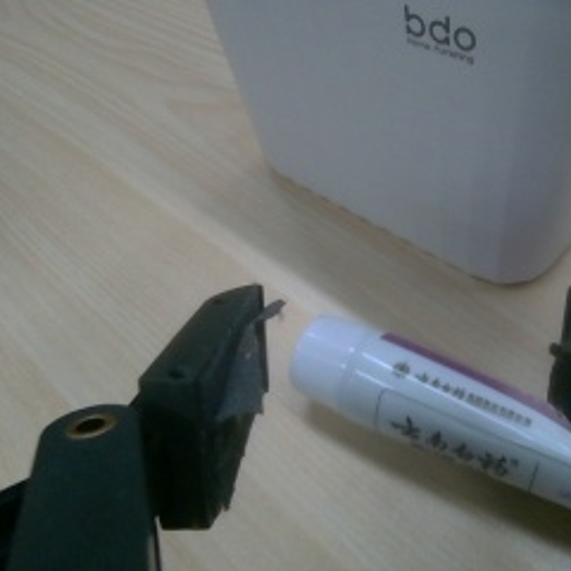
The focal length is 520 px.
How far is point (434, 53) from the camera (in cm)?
13.0
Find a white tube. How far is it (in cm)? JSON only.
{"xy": [431, 403], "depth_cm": 14.0}
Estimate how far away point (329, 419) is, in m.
0.171
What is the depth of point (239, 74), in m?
0.198
